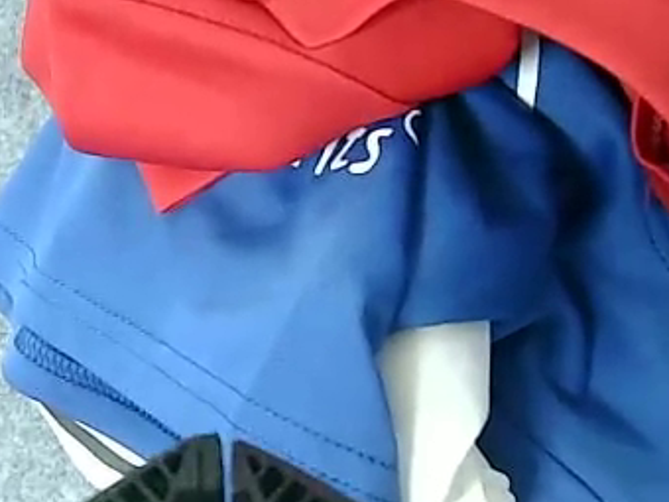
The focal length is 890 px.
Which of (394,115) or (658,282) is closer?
(394,115)

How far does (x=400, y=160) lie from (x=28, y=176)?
0.513 ft

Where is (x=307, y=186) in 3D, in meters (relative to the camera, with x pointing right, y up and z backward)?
(-0.007, 0.016, -0.221)

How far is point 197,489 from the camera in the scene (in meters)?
0.118

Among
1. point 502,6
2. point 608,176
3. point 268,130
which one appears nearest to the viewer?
point 502,6

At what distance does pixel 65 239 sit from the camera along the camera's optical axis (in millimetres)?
258

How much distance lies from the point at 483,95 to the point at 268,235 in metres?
0.066

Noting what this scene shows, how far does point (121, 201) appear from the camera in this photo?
0.827 ft

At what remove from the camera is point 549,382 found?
240 mm

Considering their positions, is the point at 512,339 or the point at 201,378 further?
the point at 512,339

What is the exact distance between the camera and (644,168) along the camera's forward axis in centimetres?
23.4

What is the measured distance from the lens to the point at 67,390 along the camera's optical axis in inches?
9.98

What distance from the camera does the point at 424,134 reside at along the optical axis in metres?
0.215

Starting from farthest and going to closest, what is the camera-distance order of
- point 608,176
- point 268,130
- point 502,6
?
point 608,176, point 268,130, point 502,6

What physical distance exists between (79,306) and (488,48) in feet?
0.430

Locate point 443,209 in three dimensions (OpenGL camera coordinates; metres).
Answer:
(0.024, 0.009, -0.203)

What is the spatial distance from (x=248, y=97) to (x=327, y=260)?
41 mm

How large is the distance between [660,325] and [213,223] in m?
0.121

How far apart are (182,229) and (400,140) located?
6.9cm

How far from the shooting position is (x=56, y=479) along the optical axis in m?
0.307

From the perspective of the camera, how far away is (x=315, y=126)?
20.7 centimetres

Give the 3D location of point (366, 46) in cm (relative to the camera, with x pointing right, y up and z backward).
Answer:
(0.7, 4.4, -19.7)

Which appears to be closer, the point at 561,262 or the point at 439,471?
the point at 439,471
